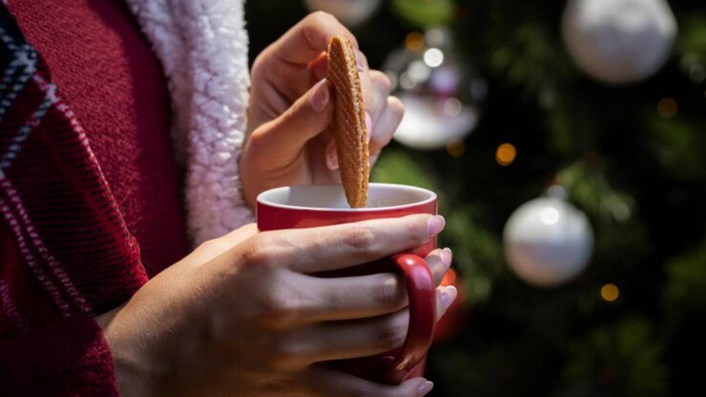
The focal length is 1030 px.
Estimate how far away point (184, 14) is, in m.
0.600
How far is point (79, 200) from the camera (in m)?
0.442
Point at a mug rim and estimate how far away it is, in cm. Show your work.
Pixel: (349, 209)
Edges: (255, 200), (436, 197)
Apparent size = √((436 - 255)² + (200 - 197)²) = 181 px
Physical size ≈ 8.4 cm
Distance from the camera = focal length × physical size / apparent size = 1030 × 8.4 / 181 = 47.8 cm
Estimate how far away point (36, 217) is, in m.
0.435
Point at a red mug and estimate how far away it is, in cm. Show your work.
Pixel: (403, 262)
Edges: (321, 186), (423, 372)
Apparent size = √((423 - 321)² + (372 - 186)²) = 212 px
Physical size ≈ 9.2 cm
Distance from the camera = focal length × physical size / apparent size = 1030 × 9.2 / 212 = 44.7 cm
